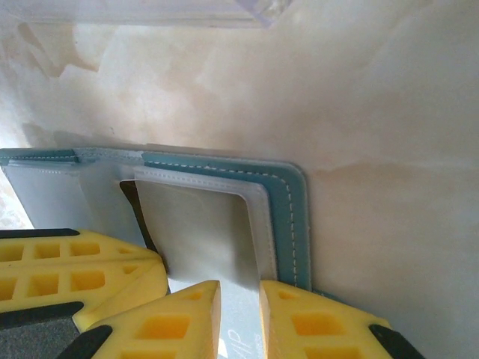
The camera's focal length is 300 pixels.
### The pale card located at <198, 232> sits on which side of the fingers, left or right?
left

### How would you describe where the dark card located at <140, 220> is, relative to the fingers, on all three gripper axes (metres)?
left 0.040 metres / up 0.007 metres / forward 0.031 metres

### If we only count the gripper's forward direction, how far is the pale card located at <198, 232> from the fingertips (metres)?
0.012 metres

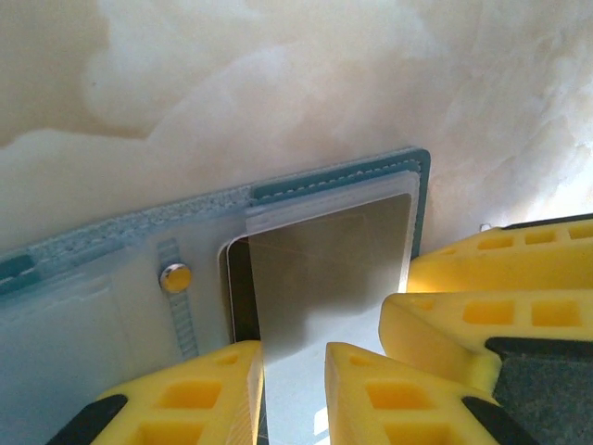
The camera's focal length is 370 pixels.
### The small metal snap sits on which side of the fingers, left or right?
left

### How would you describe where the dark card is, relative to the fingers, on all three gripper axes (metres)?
right 0.008 metres / up 0.022 metres / forward 0.017 metres

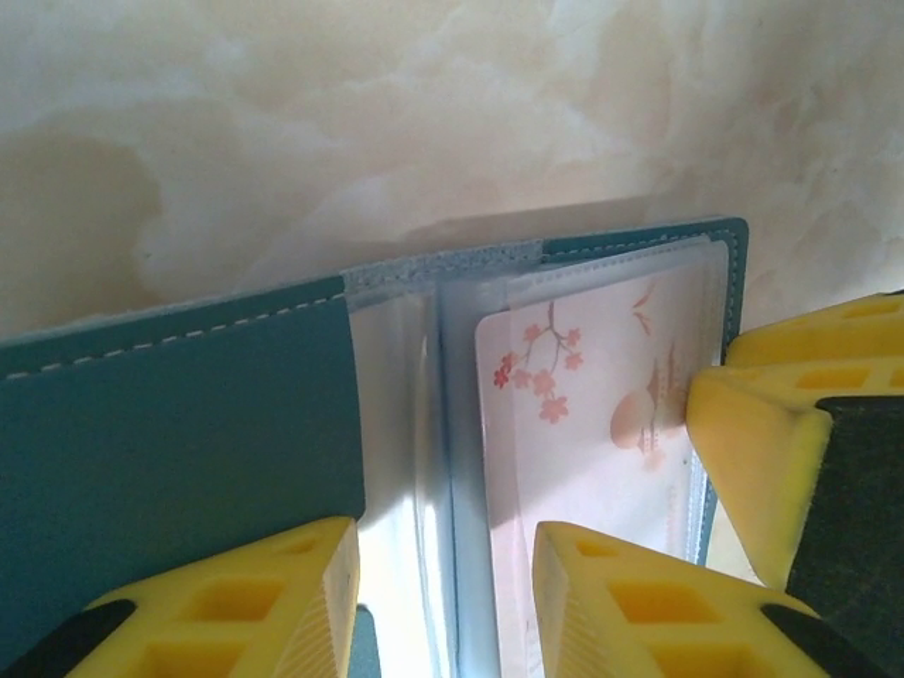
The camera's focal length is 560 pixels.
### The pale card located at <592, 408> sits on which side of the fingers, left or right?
right

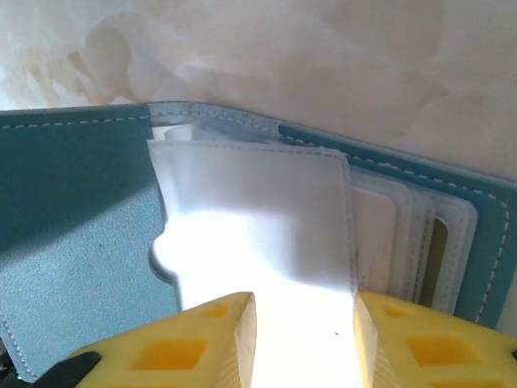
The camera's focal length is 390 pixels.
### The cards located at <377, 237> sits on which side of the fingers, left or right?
right

